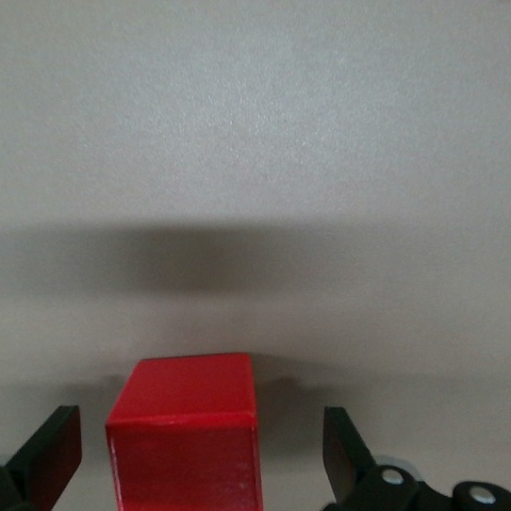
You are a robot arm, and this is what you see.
Prompt: Need the left-right offset of the red block wrt the fingertips. Answer in a sentence.
Response: My estimate is 4 mm left.

